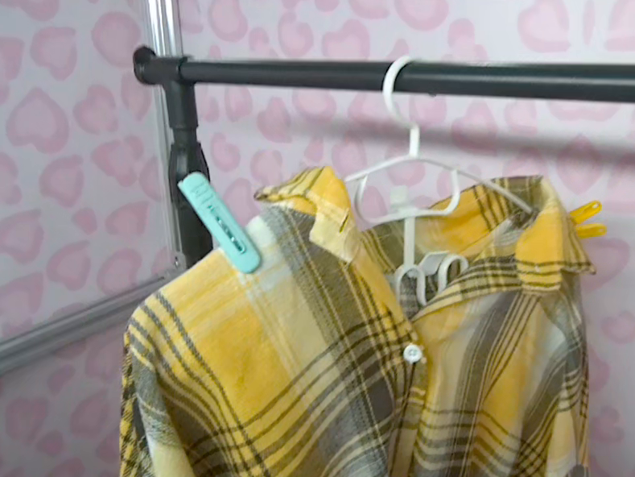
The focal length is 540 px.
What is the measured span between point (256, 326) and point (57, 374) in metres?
0.59

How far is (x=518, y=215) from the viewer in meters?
0.40

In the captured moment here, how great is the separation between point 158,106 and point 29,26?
0.630 feet

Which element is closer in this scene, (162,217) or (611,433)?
(611,433)

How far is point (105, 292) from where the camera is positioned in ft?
2.76

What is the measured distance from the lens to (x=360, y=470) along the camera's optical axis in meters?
0.36

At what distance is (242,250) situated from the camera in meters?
0.31

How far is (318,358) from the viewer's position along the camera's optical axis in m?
0.34

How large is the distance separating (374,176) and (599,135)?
0.29 metres

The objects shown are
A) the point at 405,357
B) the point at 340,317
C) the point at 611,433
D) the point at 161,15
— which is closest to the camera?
the point at 340,317

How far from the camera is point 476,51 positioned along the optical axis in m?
0.59

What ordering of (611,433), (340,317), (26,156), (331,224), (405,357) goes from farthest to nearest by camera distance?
(26,156) > (611,433) > (405,357) > (340,317) > (331,224)

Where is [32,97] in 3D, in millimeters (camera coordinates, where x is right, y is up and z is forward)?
(-340, 164, 725)

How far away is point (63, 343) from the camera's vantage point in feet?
2.56

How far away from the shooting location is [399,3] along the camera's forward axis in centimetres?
63.1

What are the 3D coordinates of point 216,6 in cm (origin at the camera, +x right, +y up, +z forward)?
(-13.7, 30.7, 78.7)

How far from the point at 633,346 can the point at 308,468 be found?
1.398 feet

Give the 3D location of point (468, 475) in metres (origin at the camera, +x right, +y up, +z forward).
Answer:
(0.122, -0.175, 0.425)

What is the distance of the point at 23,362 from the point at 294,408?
0.53 m

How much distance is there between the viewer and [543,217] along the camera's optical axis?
1.210 feet

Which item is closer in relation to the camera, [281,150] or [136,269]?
[281,150]

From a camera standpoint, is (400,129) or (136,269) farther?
(136,269)

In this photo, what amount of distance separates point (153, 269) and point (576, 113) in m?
0.66
